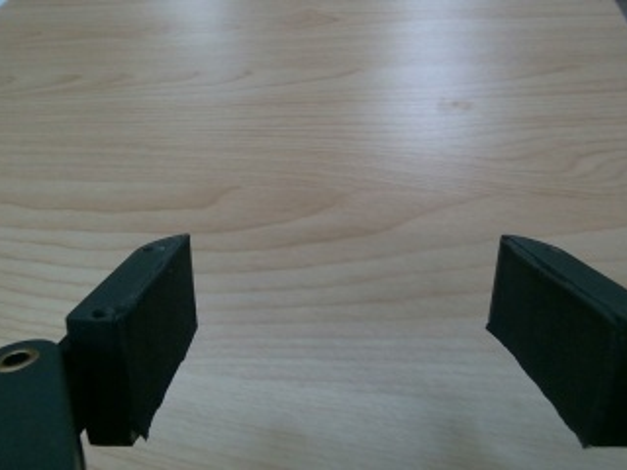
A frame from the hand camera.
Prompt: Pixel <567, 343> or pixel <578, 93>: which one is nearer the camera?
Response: pixel <567, 343>

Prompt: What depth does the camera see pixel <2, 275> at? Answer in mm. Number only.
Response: 179

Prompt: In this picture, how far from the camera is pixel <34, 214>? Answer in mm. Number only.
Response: 199

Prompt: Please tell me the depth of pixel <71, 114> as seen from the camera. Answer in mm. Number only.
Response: 249

